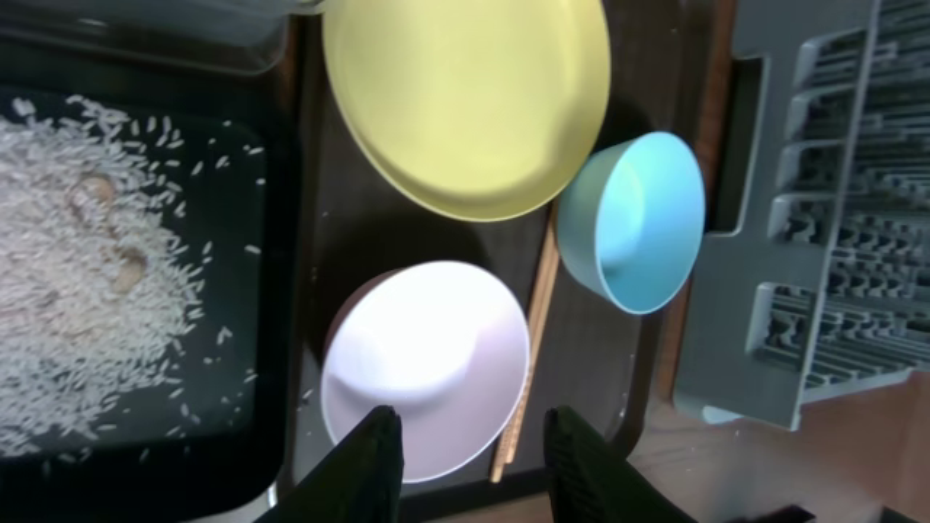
Operator: Determine if the end effector, advanced 0.1 m along its pointing direction, would still be short of the blue bowl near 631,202. Return a boolean.
Robot: true
Operator: Work out how far the gripper fingertips are from the dark brown serving tray near 372,234. Answer in meters. Number only.
Robot: 0.186
Operator: Operator check: the blue bowl left or right of TCP?
Robot: right
